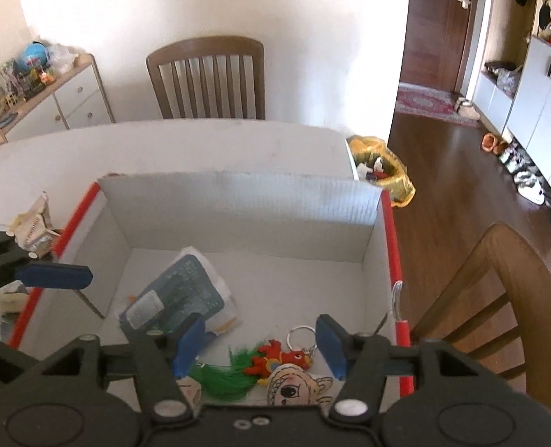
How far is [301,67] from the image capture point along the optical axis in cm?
107.9

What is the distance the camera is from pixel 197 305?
0.251 m

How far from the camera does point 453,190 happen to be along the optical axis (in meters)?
1.523

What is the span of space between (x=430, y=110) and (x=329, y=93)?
1.493 meters

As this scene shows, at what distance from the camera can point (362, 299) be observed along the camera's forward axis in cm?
29.0

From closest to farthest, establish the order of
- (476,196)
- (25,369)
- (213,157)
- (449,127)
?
(25,369)
(213,157)
(476,196)
(449,127)

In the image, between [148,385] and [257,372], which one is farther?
[257,372]

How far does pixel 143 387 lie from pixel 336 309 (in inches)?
9.77

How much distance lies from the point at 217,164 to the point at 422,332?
20.10 inches

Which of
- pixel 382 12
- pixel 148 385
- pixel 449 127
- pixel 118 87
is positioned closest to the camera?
pixel 148 385

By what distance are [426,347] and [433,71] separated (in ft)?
9.828

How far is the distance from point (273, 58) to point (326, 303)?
3.445 ft

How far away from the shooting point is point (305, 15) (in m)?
0.914

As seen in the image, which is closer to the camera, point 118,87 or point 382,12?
point 382,12

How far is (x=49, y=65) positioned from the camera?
88.8cm

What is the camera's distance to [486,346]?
0.348m

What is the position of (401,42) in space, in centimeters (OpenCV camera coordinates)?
(47.5, -68.6, 93.2)

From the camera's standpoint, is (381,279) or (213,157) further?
(213,157)

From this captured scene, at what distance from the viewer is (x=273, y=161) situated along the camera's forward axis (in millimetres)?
450

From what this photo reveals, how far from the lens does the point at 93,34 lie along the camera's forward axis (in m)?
0.954

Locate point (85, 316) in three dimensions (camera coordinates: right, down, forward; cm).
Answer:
(-18.4, 8.7, 24.6)

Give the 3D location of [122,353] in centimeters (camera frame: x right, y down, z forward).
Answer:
(-4.7, 3.9, 7.9)

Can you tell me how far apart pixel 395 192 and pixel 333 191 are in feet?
3.357
